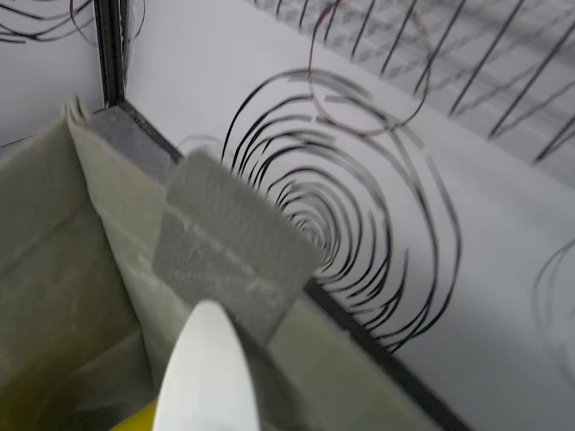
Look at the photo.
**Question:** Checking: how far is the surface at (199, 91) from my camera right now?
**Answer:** Approximately 21.7 inches.

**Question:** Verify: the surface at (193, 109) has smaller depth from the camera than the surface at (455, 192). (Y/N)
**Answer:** N.

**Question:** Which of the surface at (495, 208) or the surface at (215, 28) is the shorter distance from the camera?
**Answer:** The surface at (495, 208).

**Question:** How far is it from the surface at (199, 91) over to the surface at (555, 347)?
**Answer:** Approximately 17.7 inches.

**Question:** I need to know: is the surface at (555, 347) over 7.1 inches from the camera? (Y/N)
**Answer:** Y.

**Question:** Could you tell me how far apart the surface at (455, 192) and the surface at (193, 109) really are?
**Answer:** Approximately 13.8 inches.

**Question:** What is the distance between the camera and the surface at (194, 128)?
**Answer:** Approximately 22.9 inches.

